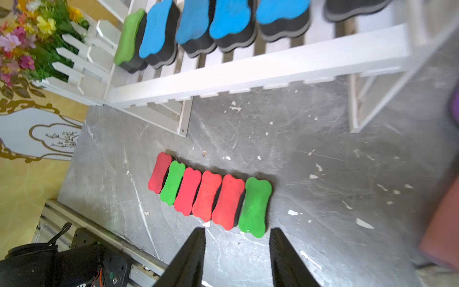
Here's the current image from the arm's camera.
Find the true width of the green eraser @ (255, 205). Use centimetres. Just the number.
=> 3.4
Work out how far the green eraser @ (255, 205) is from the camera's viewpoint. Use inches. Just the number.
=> 8.8
